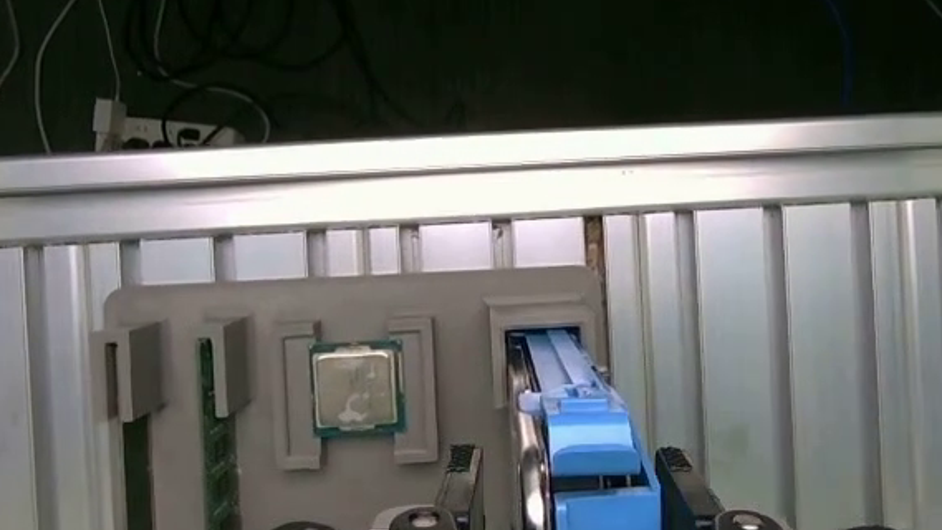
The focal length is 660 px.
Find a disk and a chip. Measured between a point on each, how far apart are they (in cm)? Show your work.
Disk: pixel (590, 451), depth ≈ 13.1 cm
Chip: pixel (356, 390), depth ≈ 26.1 cm
Offset across the image ≈ 8.3 cm
Depth offset = 26.1 − 13.1 = 13.0 cm
Distance = √(offset across the image² + depth offset²) = √(8.3² + 13.0²) = 15.4 cm
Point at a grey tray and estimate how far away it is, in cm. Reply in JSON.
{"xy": [174, 312], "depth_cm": 27.0}
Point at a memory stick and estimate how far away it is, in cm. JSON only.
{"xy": [212, 459], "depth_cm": 25.0}
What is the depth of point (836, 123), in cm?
28.9
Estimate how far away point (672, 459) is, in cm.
14.2
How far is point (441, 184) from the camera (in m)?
0.284
